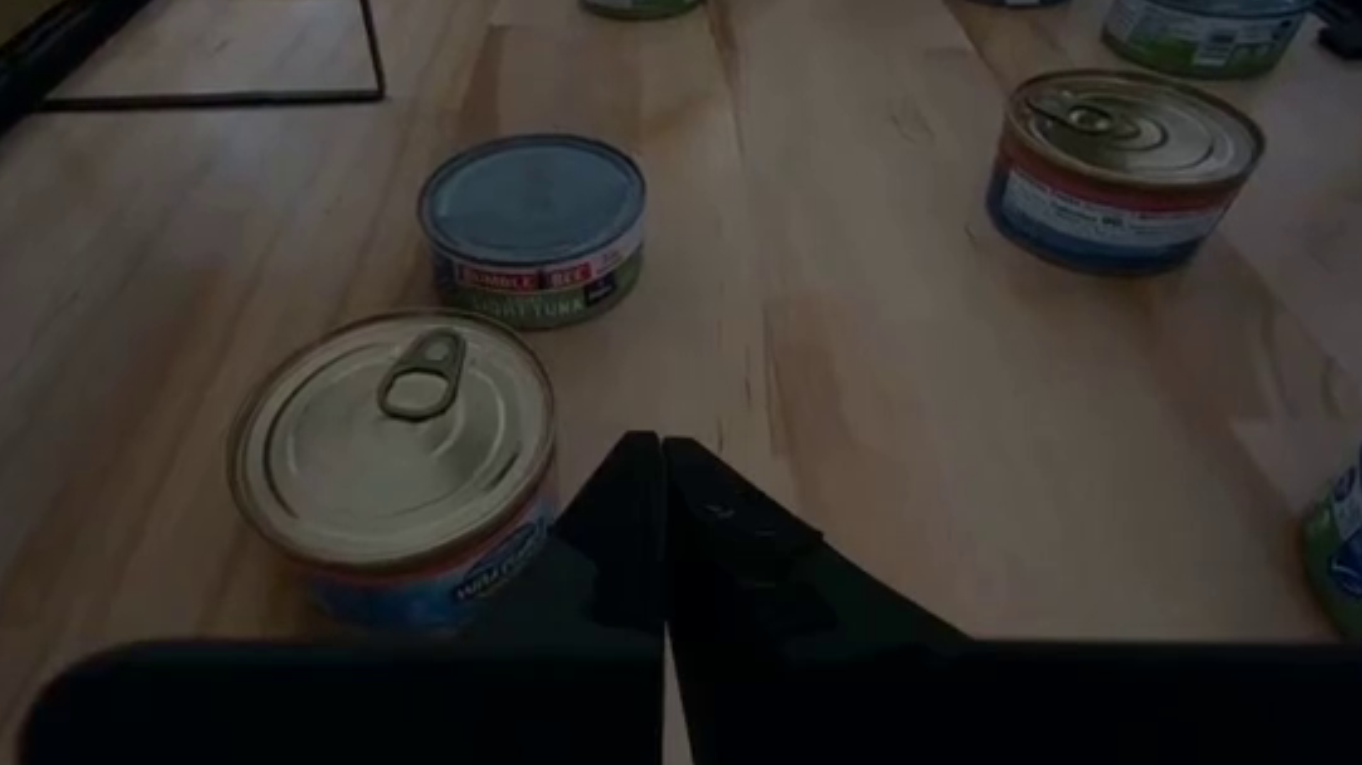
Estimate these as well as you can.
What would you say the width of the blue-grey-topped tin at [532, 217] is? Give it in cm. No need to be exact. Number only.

8

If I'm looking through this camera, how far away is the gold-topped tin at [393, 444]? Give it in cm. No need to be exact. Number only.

21

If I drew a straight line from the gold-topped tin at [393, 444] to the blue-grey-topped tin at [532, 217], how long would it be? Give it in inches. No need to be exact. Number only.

4

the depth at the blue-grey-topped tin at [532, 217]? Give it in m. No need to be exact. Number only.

0.30

